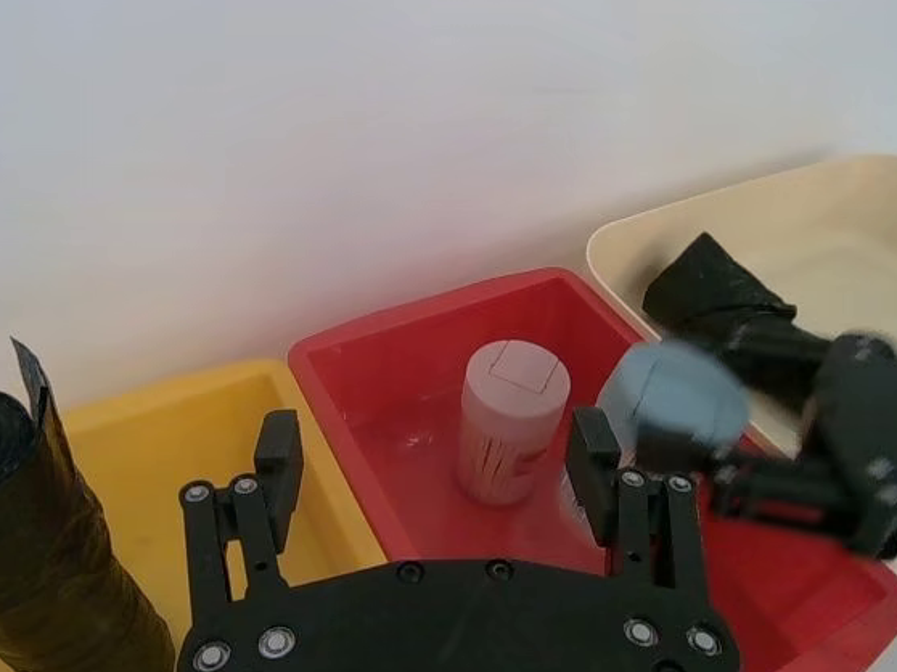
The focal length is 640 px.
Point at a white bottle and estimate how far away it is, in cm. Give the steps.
Pixel: (508, 422)
Endpoints: (460, 410), (555, 434)
Span in pixels = √((555 - 460)² + (434 - 410)²) = 98 px
Physical span ≈ 4.8 cm
Depth = focal length × physical span / span in pixels = 640 × 4.8 / 98 = 31.3 cm
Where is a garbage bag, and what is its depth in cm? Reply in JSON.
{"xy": [714, 296], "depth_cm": 44.4}
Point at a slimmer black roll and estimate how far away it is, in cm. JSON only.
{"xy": [13, 561], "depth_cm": 16.4}
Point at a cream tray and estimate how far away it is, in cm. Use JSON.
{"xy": [867, 225], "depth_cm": 58.1}
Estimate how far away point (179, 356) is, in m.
0.318
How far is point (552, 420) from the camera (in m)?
0.301
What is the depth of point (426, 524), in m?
0.343
